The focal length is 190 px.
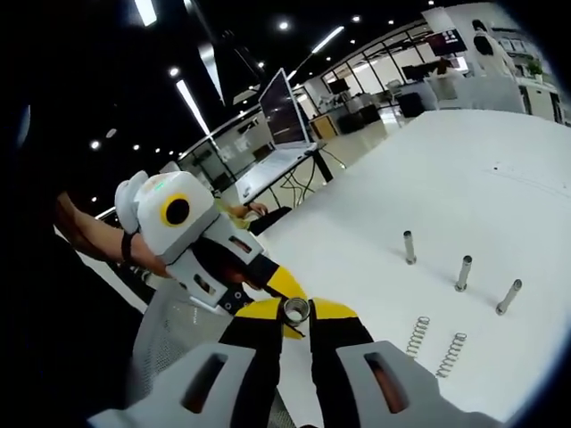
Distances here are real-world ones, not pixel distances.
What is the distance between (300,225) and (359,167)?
30.2 cm

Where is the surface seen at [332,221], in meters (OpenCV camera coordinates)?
(0.091, 0.009, 0.438)

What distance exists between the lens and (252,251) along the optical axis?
159mm

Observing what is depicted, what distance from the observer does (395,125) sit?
322.4 cm

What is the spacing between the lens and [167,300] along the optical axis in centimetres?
24.5

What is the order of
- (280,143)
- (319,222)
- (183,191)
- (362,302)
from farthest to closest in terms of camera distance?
(280,143) → (319,222) → (362,302) → (183,191)

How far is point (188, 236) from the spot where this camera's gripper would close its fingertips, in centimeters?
10.9

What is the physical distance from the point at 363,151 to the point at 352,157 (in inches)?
9.19

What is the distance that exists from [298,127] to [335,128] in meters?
4.591

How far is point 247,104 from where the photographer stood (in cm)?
490.3

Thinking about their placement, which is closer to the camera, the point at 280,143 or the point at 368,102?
the point at 280,143

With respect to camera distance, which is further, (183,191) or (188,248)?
(188,248)

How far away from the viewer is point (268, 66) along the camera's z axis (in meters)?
3.732

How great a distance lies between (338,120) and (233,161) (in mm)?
3125

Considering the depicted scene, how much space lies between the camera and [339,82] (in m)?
3.977

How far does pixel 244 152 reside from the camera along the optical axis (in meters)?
5.084

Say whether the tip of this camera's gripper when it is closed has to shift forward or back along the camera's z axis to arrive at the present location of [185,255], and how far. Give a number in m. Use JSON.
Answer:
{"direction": "forward", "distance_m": 0.027}

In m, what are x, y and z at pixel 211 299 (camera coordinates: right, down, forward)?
(-0.065, 0.065, 0.132)

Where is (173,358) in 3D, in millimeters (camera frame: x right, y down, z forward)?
(-171, 201, 172)

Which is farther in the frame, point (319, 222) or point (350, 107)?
point (350, 107)

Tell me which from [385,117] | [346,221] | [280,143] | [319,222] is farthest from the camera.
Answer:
[385,117]

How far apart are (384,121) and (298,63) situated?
287.8 centimetres

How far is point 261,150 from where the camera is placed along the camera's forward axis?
512.3 cm

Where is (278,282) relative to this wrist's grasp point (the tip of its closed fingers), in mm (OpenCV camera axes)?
(-16, -11, 17)

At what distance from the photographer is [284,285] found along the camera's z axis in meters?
0.141

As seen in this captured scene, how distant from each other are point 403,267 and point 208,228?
26.4 centimetres

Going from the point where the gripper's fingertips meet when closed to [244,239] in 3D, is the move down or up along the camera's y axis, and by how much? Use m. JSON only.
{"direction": "up", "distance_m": 0.042}
